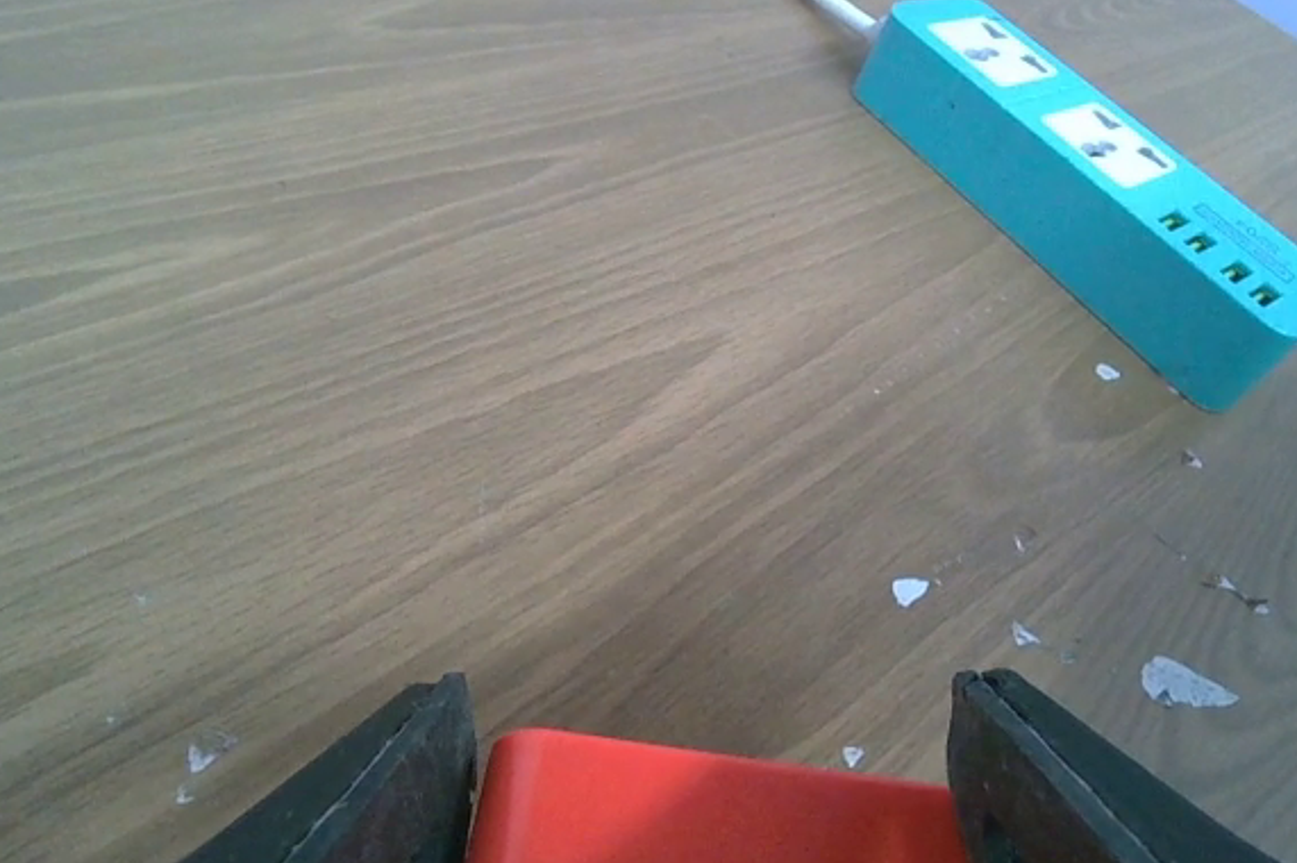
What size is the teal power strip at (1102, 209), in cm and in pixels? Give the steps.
True size ~ 15.4 cm
Edges: (880, 32), (1284, 355)
Size in pixels = sqrt((1284 - 880)**2 + (355 - 32)**2) = 517 px
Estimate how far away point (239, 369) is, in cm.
17.3
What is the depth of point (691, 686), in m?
0.16
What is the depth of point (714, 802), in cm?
8.3
